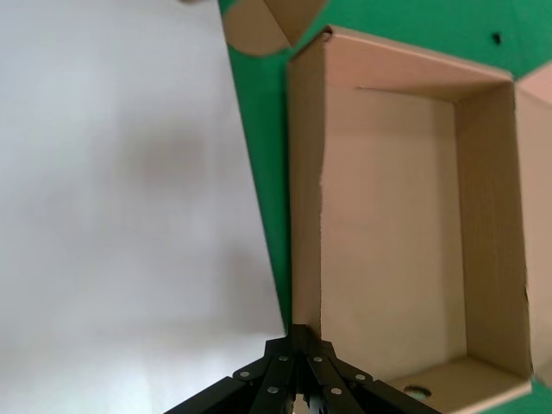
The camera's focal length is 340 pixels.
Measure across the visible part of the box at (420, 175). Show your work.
Actual size ≈ 22.9 cm
Endpoints: (420, 48), (420, 389)
Size in the image = 389 − 48 = 341 px
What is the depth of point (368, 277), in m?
0.244
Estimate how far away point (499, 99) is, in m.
0.257
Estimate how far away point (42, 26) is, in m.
0.189
